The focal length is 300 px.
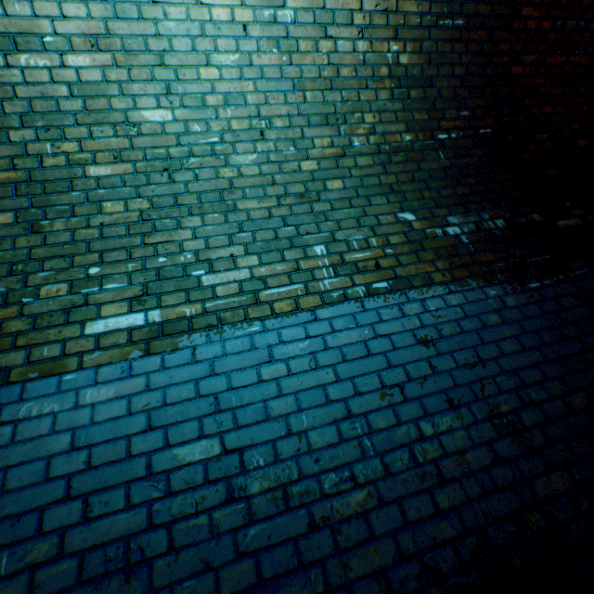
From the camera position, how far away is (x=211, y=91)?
218 cm

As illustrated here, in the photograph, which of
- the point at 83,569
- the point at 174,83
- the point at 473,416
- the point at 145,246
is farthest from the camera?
the point at 174,83

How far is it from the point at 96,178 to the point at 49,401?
142 centimetres

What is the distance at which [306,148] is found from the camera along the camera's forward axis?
2322mm

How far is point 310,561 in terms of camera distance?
116cm

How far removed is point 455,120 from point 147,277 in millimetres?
2866

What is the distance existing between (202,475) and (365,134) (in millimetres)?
2601

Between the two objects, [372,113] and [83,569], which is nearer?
[83,569]

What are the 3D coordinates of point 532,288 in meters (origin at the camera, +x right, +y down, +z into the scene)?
(1.62, -0.06, 2.04)

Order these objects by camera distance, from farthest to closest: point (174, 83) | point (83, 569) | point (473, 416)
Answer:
point (174, 83) → point (473, 416) → point (83, 569)

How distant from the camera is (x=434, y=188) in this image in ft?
7.99

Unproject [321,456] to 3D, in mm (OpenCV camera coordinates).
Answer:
(113, 731, 1364)

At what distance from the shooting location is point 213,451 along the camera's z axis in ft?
4.39

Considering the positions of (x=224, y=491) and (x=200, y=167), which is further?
(x=200, y=167)

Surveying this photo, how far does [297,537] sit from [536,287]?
2134mm

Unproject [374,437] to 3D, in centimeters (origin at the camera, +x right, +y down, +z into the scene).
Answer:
(37, 68, 143)

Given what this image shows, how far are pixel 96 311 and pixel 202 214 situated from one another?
880 mm

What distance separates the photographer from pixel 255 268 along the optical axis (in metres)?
1.90

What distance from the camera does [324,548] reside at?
1.18 m

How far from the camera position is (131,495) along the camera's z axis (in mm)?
1224

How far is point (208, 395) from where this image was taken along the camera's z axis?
146 cm

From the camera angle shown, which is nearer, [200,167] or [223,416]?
[223,416]

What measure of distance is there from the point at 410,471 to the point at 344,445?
315mm
